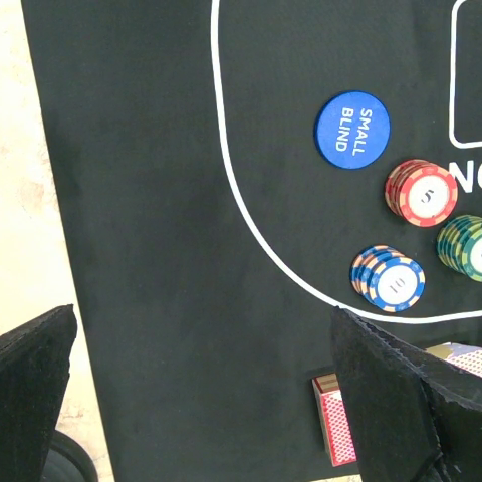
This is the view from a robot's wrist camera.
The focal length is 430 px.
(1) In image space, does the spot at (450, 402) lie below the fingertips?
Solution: Yes.
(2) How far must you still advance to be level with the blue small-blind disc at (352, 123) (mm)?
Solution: Along the gripper's pointing direction, the blue small-blind disc at (352, 123) lies ahead of the fingertips by 160mm.
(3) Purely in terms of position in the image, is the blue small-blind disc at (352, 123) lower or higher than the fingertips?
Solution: The blue small-blind disc at (352, 123) is higher in the image.
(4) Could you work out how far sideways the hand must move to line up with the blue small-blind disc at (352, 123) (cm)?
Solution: To line the gripper up with the blue small-blind disc at (352, 123), it needs to move 9.0cm right.
